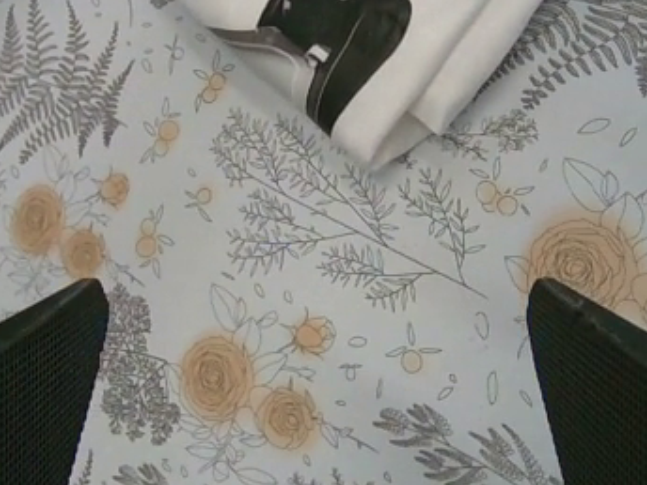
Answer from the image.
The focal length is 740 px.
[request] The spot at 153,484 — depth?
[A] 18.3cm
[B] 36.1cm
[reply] B
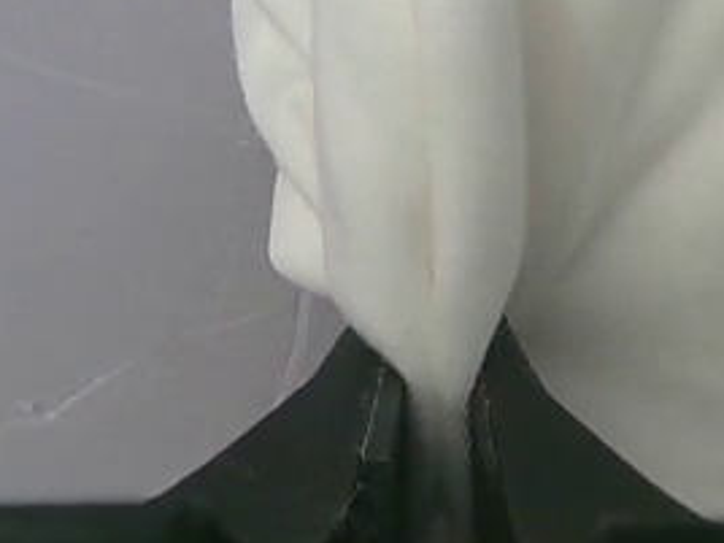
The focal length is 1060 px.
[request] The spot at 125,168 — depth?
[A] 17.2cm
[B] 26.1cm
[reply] B
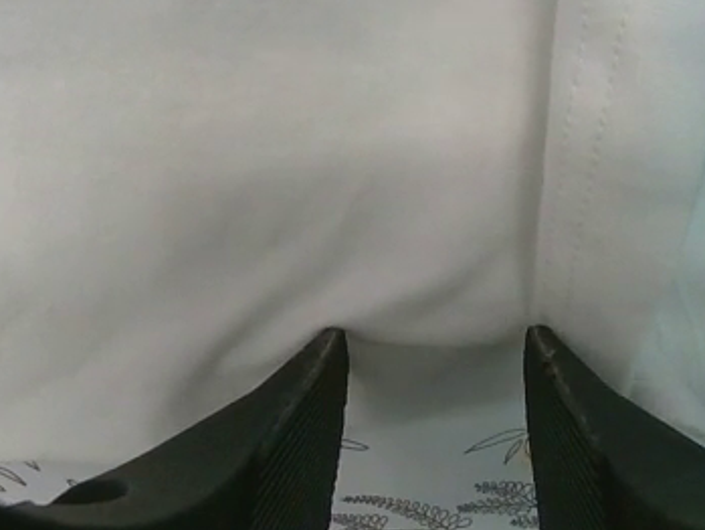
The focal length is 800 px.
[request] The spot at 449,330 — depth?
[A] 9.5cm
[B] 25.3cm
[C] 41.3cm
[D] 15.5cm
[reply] D
